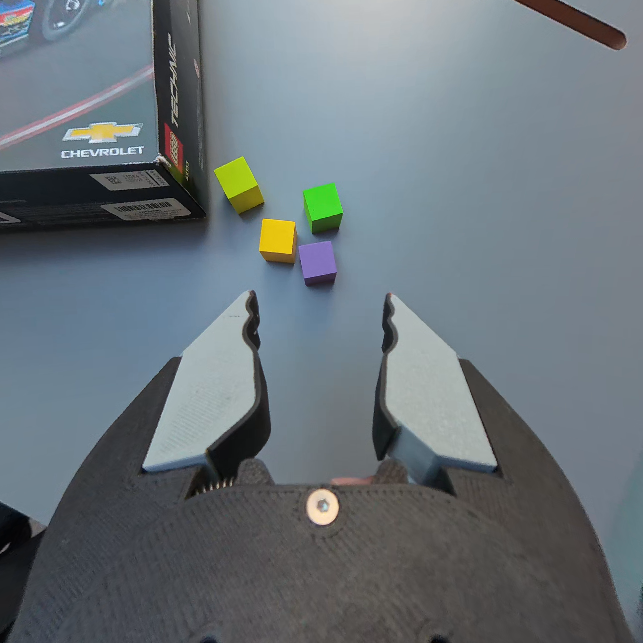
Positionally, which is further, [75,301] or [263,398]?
[75,301]

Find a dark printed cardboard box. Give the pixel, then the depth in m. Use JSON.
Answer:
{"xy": [87, 104], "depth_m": 0.157}

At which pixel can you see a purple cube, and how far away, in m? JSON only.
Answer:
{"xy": [317, 261], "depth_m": 0.203}

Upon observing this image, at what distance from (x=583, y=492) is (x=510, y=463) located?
0.26 metres

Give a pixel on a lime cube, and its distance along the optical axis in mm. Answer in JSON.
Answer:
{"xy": [238, 182], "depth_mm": 204}

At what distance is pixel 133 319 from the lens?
221mm

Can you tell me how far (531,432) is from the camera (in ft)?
0.22

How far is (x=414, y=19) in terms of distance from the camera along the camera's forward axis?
243 mm

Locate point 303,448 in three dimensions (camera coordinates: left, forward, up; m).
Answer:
(0.014, 0.218, -0.103)

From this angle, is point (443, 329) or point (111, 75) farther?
point (443, 329)

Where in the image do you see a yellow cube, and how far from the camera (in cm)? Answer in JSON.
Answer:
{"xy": [277, 238], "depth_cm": 20.3}

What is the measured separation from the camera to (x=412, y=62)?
0.24 m

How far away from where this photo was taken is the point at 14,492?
20.9 cm

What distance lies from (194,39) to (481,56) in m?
0.25

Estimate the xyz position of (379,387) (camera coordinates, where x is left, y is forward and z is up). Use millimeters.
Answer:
(-17, 80, -20)

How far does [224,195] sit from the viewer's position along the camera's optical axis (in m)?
0.23

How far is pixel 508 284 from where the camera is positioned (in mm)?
231

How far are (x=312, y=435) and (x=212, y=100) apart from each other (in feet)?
0.98

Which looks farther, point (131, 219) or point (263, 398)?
point (131, 219)

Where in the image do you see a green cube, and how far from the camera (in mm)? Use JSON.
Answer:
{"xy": [323, 205], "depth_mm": 205}

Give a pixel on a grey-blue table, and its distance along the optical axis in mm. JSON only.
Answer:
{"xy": [452, 174], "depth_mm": 236}

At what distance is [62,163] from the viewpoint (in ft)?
0.50

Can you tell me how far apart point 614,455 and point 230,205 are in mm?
382
